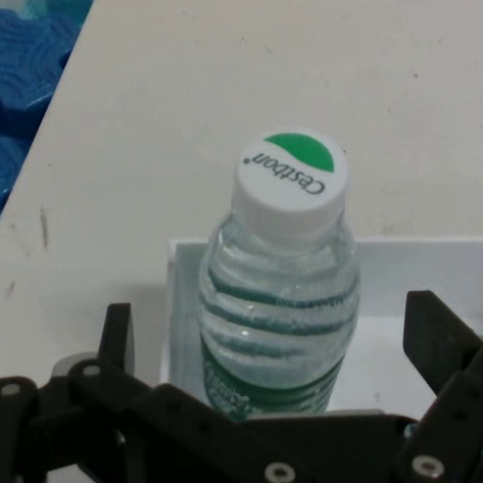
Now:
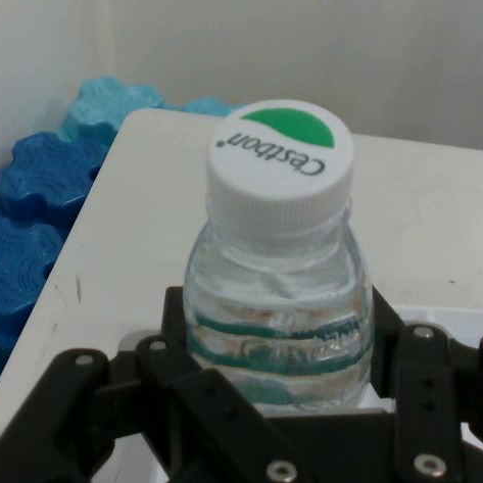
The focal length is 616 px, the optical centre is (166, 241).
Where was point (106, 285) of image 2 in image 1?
[84, 221]
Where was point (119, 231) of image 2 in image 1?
[101, 141]
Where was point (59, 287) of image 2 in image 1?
[17, 227]
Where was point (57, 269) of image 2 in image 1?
[13, 202]
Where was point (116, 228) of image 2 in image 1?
[96, 137]
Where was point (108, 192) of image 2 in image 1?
[84, 86]
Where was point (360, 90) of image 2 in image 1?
out of view
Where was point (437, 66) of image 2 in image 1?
out of view
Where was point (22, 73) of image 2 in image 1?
out of view
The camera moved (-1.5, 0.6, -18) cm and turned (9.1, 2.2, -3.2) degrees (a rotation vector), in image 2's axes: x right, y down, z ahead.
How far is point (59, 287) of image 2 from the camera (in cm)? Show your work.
In image 1: (17, 227)
Lens distortion: small
Without the rotation = (17, 227) rotated by (-9.1, -2.2, 3.2) degrees = (-11, 317)
Parallax in x = -11 - 59 = -70 px
Pixels from centre = -11 - 166 = -177 px
Depth = (focal length * move right - pixels from centre * move ahead) / parallax = (616 * (-1.5) - (-177) * (-18)) / (-70) = (-924 - 3186) / (-70) = -4110 / (-70) = 58.7 cm
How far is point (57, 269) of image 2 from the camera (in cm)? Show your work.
In image 1: (13, 202)
Lens distortion: small
Without the rotation = (13, 202) rotated by (-9.1, -2.2, 3.2) degrees = (-13, 291)
Parallax in x = -13 - 57 = -70 px
Pixels from centre = -13 - 166 = -179 px
Depth = (focal length * move right - pixels from centre * move ahead) / parallax = (616 * (-1.5) - (-179) * (-18)) / (-70) = (-924 - 3222) / (-70) = -4146 / (-70) = 59.2 cm
